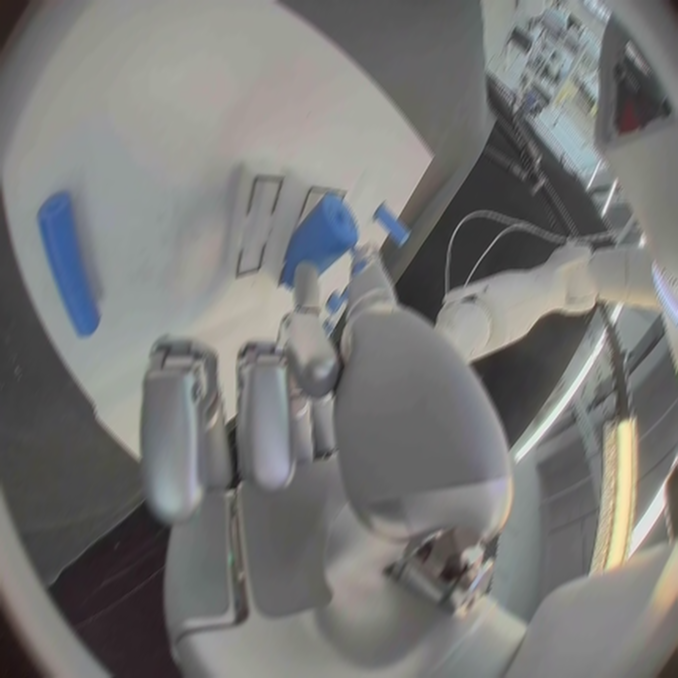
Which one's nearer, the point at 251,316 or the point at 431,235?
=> Should be the point at 251,316.
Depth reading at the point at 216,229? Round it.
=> Estimated at 10cm.
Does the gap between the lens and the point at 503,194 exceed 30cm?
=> yes
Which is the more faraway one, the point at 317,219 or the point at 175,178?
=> The point at 317,219 is the farther one.
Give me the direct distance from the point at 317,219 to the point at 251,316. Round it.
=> Best guess: 11cm.
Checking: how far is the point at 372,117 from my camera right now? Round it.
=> It's about 13cm away.
